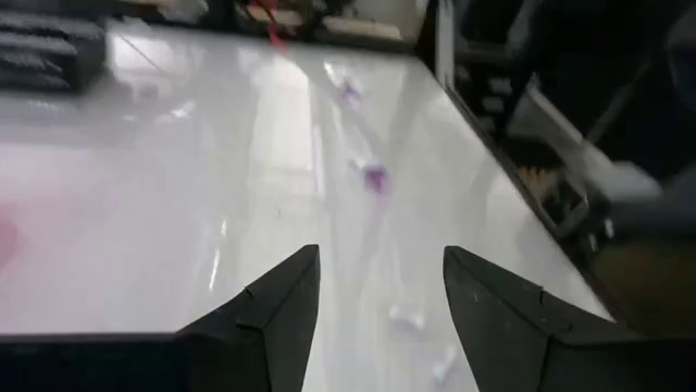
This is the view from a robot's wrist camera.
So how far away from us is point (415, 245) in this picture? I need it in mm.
Point (415, 245) appears at a camera distance of 290 mm.
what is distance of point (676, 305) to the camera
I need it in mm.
Point (676, 305) has a depth from the camera of 287 mm.
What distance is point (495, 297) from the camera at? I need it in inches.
Point (495, 297) has a depth from the camera of 2.9 in.
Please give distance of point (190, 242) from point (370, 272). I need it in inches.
The distance of point (190, 242) from point (370, 272) is about 5.2 in.
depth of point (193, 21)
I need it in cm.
The camera is separated from point (193, 21) by 56.2 cm.
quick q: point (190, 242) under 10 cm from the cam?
No
